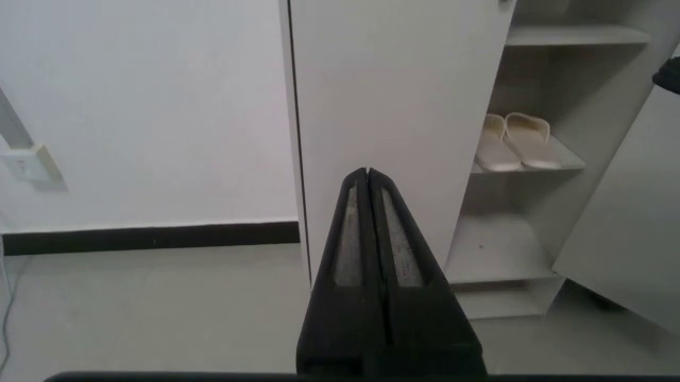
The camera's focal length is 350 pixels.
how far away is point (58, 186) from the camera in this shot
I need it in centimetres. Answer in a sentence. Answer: From the lens, point (58, 186) is about 91.3 centimetres away.
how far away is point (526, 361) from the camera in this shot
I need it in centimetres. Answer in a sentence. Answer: From the lens, point (526, 361) is about 79.9 centimetres away.
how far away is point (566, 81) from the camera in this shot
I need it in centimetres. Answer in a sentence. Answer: From the lens, point (566, 81) is about 74.5 centimetres away.
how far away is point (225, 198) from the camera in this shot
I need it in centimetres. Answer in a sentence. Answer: From the lens, point (225, 198) is about 96.6 centimetres away.
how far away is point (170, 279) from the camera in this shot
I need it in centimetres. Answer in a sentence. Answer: From the lens, point (170, 279) is about 96.8 centimetres away.
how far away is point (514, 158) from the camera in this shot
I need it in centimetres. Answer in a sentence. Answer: From the lens, point (514, 158) is about 67.5 centimetres away.
